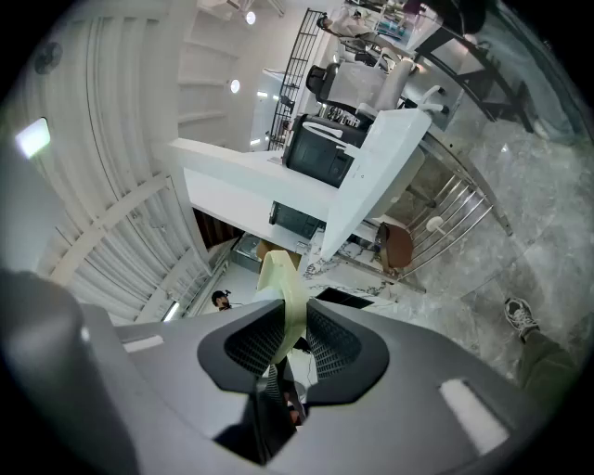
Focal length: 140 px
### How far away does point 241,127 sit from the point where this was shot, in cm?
477.1

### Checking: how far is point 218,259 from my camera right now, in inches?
147.7

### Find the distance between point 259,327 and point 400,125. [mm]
582

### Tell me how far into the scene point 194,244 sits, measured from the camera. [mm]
2387

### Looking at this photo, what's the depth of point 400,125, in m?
0.317

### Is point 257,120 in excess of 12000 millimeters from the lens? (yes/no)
no

